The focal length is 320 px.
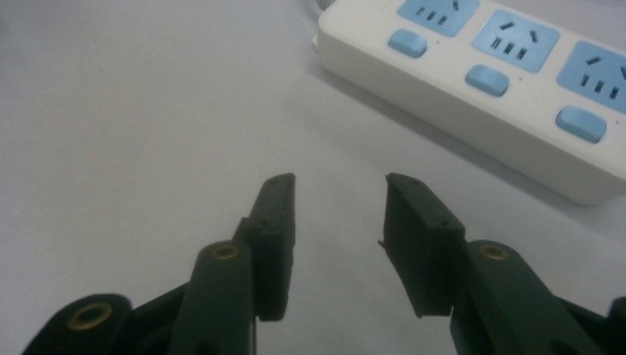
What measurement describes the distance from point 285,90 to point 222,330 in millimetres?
158

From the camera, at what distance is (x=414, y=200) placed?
0.084 m

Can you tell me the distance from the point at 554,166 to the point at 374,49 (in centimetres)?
9.8

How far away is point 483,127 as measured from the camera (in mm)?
150

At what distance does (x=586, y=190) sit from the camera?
13.9 centimetres

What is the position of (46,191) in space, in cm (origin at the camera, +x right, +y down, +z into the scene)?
(-13.9, 0.7, 16.7)

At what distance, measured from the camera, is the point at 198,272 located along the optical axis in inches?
2.44

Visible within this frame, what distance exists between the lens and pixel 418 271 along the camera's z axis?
76 millimetres

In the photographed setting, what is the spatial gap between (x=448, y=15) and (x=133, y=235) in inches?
7.67

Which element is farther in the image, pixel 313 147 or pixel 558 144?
pixel 313 147

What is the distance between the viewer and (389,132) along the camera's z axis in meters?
0.173

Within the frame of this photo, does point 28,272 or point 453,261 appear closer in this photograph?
point 453,261

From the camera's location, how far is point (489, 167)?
0.162 meters

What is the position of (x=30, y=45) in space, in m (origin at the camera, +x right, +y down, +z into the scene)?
(-0.189, -0.088, 0.214)

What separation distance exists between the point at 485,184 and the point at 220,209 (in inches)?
5.17

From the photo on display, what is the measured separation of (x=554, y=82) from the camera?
5.75 inches

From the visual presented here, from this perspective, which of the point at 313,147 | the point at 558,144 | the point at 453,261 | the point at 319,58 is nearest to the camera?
the point at 453,261
